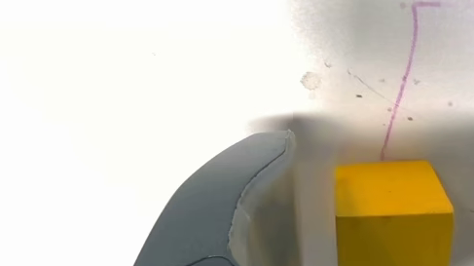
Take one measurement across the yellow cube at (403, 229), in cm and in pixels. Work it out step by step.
Real size ≈ 3.9 cm
Endpoints: (336, 229), (453, 229)
Apparent size = 453 − 336 = 117 px
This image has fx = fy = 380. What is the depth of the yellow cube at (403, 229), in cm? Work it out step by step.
Distance = focal length × real size / apparent size = 380 × 3.9 / 117 = 12.7 cm
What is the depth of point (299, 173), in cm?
17.0
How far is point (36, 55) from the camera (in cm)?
15.4
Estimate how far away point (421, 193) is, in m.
0.138
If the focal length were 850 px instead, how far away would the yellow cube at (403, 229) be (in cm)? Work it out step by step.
Distance = focal length × real size / apparent size = 850 × 3.9 / 117 = 28.3 cm
